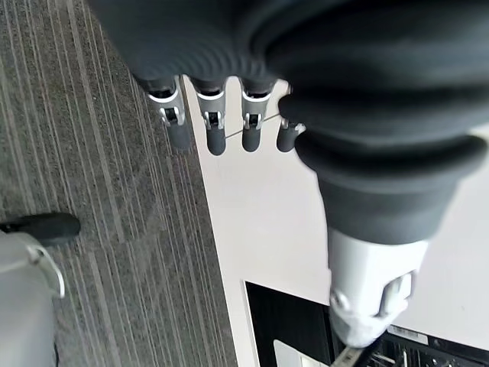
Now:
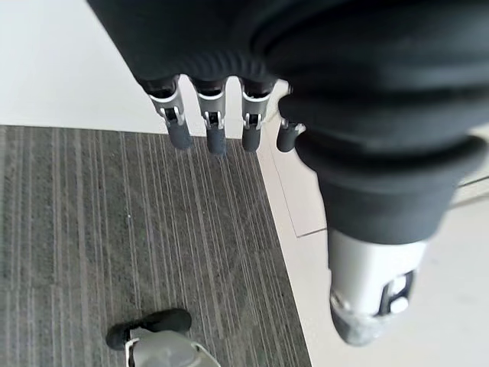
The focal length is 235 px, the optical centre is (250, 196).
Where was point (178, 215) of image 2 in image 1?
[54, 97]
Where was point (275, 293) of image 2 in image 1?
[188, 200]
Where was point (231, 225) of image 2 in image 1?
[135, 121]
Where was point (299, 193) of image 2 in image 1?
hidden
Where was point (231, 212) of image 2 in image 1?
[136, 104]
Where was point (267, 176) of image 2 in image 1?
hidden
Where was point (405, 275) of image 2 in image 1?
on the gripper
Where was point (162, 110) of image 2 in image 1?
on the gripper
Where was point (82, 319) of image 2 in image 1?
out of view
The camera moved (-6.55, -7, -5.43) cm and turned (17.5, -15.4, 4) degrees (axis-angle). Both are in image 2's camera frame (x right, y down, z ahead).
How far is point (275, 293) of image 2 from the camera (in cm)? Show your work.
In image 1: (188, 200)
Lens distortion: small
Without the rotation = (188, 200) rotated by (-17.5, 15.4, -4) degrees = (254, 276)
Shift in x = 254 − 275 = -21 px
Pixels from centre = 254 − 250 = 4 px
Depth = (focal length × move right − pixels from centre × move ahead) / shift = (235 × (-6.55) − 4 × (-5.43)) / (-21) = (-1539.25 − (-21.72)) / (-21) = -1517.53 / (-21) = 72.3 cm
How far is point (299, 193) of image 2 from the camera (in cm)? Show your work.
In image 1: hidden, so can't triangulate
Estimated depth ≈ 72.2 cm
